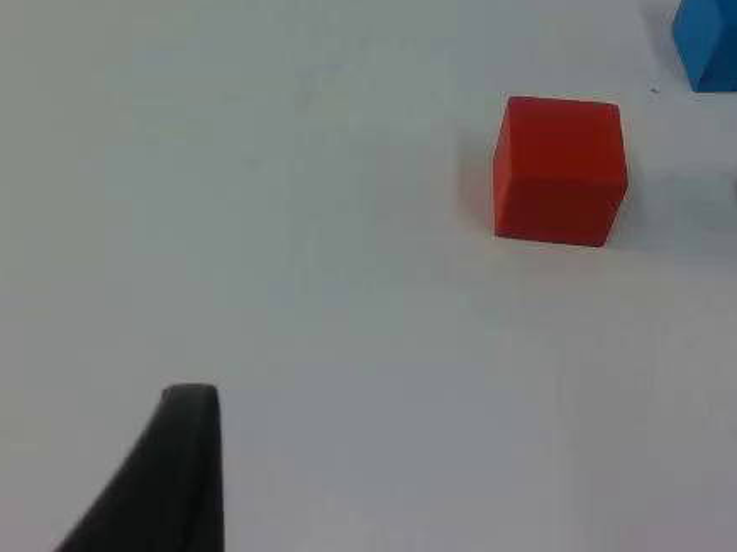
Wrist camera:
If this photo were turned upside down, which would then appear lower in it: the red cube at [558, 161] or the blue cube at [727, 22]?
the blue cube
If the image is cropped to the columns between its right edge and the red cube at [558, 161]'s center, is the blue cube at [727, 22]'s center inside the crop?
yes
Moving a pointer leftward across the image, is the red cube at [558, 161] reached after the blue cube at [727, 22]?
yes
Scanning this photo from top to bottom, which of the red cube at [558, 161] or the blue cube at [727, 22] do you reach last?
the red cube
